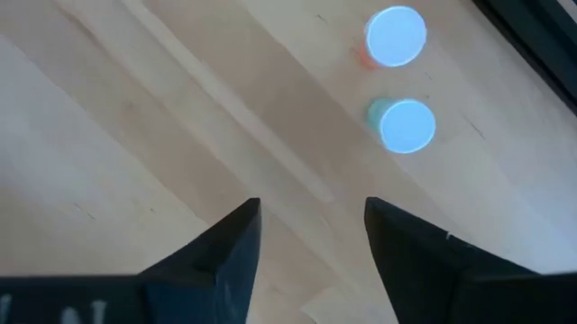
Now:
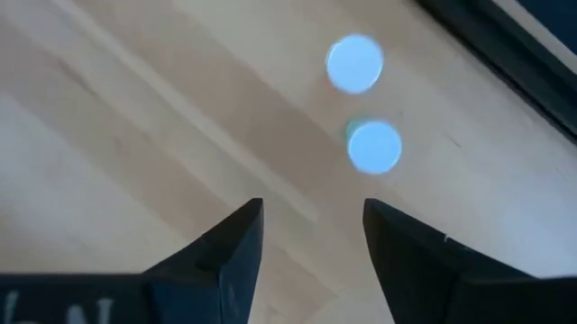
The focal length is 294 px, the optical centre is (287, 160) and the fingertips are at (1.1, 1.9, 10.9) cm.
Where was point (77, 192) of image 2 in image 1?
[81, 156]
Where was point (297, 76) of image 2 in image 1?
[323, 49]
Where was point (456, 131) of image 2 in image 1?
[484, 120]
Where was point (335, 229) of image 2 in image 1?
[348, 212]
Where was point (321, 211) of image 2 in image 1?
[335, 195]
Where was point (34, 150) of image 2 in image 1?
[38, 109]
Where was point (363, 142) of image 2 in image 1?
[397, 119]
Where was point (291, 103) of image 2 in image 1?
[313, 78]
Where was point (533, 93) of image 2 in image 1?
[570, 86]
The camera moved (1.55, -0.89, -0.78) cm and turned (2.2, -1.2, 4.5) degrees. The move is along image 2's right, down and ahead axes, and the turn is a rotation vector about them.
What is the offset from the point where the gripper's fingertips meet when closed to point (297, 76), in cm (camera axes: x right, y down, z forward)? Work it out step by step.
In image 1: (323, 49)
Lens distortion: small
Without the rotation = (323, 49) rotated by (-2.2, 1.2, -4.5) degrees = (320, 59)
Parallax in x = 320 − 297 = 23 px
Pixels from centre = 320 − 287 = 33 px
Depth = (focal length × move right − pixels from centre × move ahead) / parallax = (294 × 1.55 − 33 × (-0.78)) / 23 = (455.7 − (-25.74)) / 23 = 481.44 / 23 = 20.9 cm
Right of the camera = (x − centre x) × depth / focal length = (297 − 287) × 20.9 / 294 = 0.7 cm
Down from the camera = (y − centre y) × depth / focal length = (76 − 160) × 20.9 / 294 = -6.0 cm
Offset = (right, down, depth) − fingertips = (0.7, -6.0, 20.9) − (1.1, 1.9, 10.9) = (-0.4, -7.9, 10.0) cm
Between the fingers? no
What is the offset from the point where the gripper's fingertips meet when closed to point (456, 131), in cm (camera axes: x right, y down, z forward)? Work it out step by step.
In image 1: (484, 120)
Lens distortion: small
Without the rotation = (484, 120) rotated by (-2.2, 1.2, -4.5) degrees = (489, 115)
Parallax in x = 489 − 456 = 33 px
Pixels from centre = 489 − 287 = 202 px
Depth = (focal length × move right − pixels from centre × move ahead) / parallax = (294 × 1.55 − 202 × (-0.78)) / 33 = (455.7 − (-157.56)) / 33 = 613.26 / 33 = 18.6 cm
Right of the camera = (x − centre x) × depth / focal length = (456 − 287) × 18.6 / 294 = 10.7 cm
Down from the camera = (y − centre y) × depth / focal length = (131 − 160) × 18.6 / 294 = -1.8 cm
Offset = (right, down, depth) − fingertips = (10.7, -1.8, 18.6) − (1.1, 1.9, 10.9) = (9.6, -3.7, 7.7) cm
Between the fingers? no
